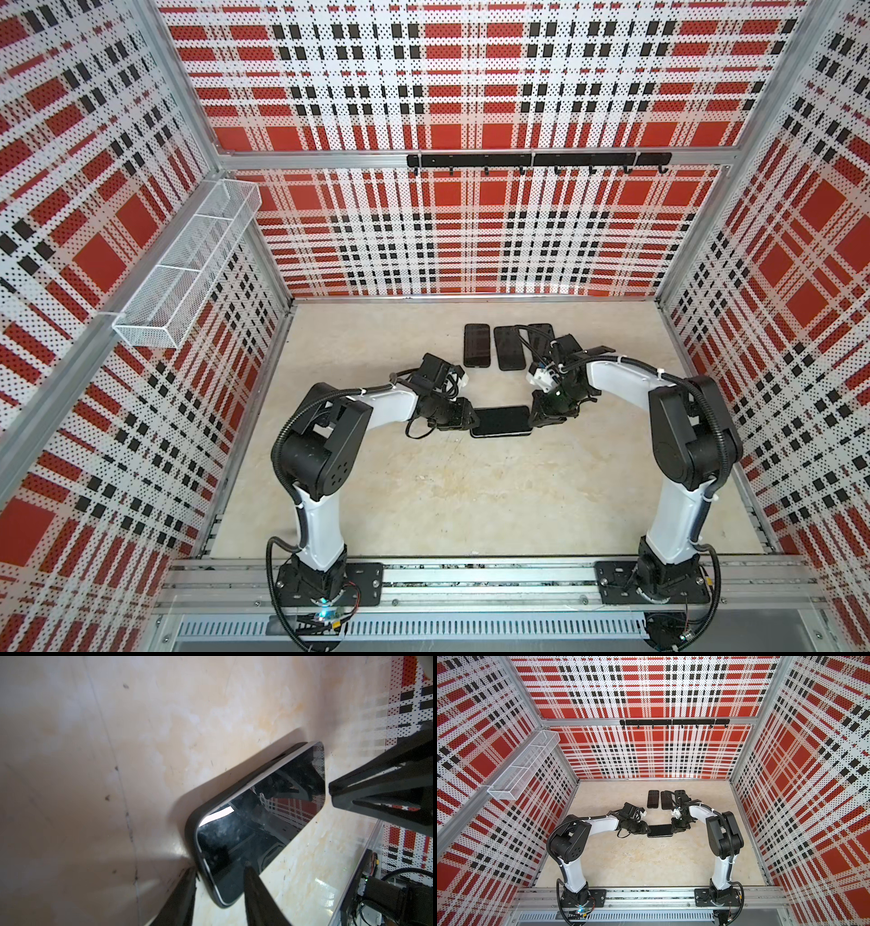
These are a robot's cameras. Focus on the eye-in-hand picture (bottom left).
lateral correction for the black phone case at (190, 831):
Left
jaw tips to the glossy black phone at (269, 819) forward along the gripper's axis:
0.03 metres
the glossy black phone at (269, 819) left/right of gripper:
Right
